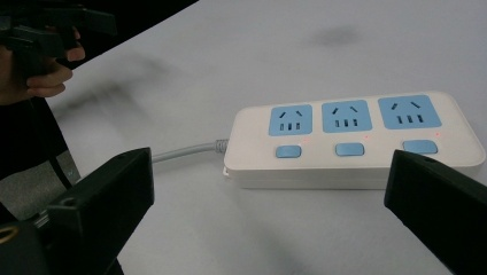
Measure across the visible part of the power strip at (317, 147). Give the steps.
Actual size ~ 16.7 cm
Opposite edges: (224, 155), (474, 135)
Size in the image = sqrt((474 - 224)**2 + (155 - 135)**2) = 251 px
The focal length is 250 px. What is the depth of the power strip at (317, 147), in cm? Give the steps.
Depth = focal length * actual size / size in the image = 250 * 16.7 / 251 = 16.6 cm
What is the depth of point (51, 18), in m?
0.304
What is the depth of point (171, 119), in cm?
30.2
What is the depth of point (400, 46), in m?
0.276
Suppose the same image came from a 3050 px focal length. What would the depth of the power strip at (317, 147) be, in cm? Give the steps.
Depth = focal length * actual size / size in the image = 3050 * 16.7 / 251 = 202.9 cm
